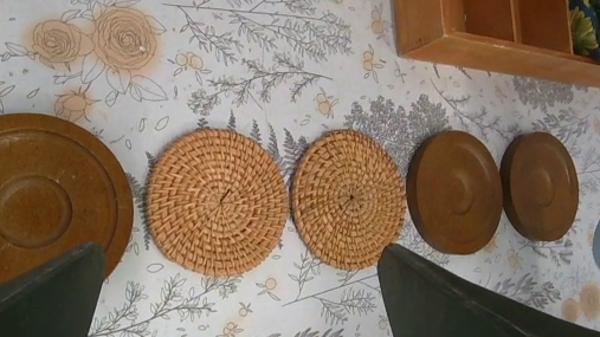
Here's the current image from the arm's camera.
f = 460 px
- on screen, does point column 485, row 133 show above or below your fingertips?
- above
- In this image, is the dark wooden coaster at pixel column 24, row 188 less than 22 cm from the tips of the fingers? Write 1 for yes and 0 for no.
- 1
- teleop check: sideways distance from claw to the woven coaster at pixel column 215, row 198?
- 2 cm left
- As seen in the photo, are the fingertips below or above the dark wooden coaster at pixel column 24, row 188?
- below
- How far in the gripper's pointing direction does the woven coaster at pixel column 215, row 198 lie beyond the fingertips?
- around 11 cm
